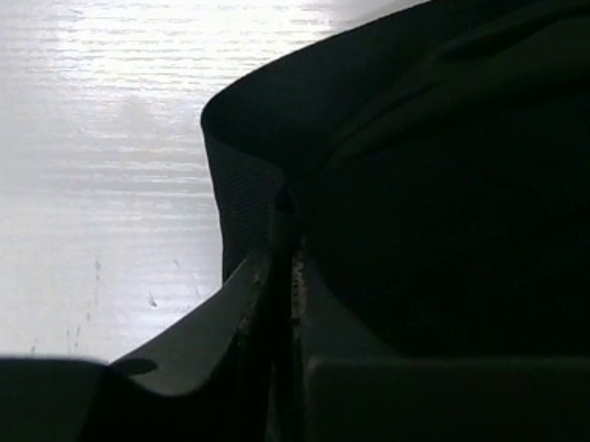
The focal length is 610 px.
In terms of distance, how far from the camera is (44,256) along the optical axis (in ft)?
0.69

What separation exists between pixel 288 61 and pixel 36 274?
114 millimetres

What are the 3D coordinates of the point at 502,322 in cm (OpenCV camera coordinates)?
(6.4, 3.1, 19.0)

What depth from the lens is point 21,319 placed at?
0.719 feet

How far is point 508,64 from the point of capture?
0.16 metres

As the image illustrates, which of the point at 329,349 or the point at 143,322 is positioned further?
the point at 143,322

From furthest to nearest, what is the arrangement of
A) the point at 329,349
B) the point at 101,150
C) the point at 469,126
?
1. the point at 101,150
2. the point at 469,126
3. the point at 329,349

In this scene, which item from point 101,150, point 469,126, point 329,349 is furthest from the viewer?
point 101,150

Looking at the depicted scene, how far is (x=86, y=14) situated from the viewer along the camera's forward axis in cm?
18.3

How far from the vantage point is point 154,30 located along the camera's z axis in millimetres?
182

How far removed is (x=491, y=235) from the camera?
184 millimetres

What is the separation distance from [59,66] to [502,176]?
5.48 inches

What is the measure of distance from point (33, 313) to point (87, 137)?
0.07 meters

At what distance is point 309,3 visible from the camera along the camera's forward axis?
0.17 metres

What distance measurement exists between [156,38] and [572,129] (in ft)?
0.41

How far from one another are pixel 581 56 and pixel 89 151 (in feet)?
0.49

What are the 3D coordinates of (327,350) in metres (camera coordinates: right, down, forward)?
(0.004, 0.017, 0.083)

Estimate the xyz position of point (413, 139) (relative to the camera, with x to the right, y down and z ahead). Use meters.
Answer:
(0.035, -0.024, 0.178)

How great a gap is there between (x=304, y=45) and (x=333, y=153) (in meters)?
0.03

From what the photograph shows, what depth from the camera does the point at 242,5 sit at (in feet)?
0.58

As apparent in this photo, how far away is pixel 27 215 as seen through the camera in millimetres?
207

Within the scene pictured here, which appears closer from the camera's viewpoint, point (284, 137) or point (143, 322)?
point (284, 137)

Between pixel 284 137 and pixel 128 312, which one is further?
pixel 128 312
